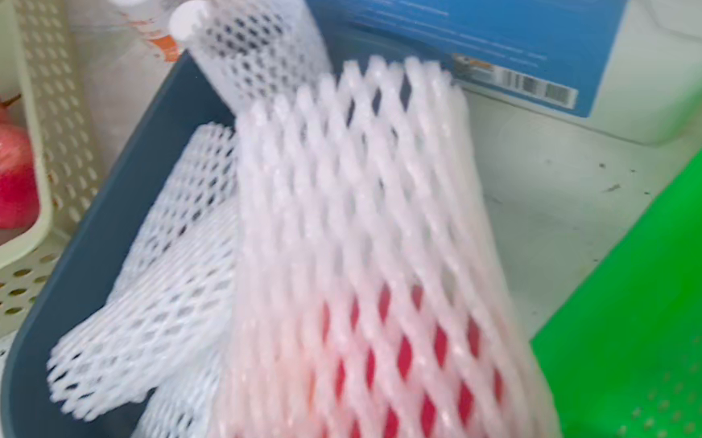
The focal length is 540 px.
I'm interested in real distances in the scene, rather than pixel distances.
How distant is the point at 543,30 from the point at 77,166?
10.88 inches

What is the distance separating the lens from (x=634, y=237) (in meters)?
0.20

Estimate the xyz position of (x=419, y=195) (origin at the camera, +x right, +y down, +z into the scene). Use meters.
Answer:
(0.014, -0.004, 0.107)

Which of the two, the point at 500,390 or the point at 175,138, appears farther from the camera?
the point at 175,138

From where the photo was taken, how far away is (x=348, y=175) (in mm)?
108

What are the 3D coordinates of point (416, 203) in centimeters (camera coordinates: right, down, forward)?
(1.3, -0.3, 10.6)

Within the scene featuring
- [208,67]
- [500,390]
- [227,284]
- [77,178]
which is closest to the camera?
[500,390]

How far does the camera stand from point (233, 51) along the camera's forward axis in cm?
27.5

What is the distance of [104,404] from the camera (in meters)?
0.25

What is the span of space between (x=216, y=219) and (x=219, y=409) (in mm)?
149

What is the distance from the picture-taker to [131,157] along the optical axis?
299 millimetres

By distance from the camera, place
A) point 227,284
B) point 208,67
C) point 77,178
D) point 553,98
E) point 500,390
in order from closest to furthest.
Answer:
1. point 500,390
2. point 227,284
3. point 208,67
4. point 553,98
5. point 77,178

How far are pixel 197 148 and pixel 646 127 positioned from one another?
0.25 metres

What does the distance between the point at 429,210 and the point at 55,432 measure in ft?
0.81

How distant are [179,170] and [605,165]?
244 mm

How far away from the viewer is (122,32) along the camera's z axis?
0.42m

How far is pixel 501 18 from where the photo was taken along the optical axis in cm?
26.1

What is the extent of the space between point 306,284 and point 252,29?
20.8 centimetres

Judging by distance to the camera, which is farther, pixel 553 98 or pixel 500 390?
pixel 553 98

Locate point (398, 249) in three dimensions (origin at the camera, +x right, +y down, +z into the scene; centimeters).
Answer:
(0.9, 0.5, 10.2)

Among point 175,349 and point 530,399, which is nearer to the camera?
point 530,399

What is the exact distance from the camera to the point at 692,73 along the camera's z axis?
233mm

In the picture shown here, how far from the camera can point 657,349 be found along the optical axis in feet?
0.86
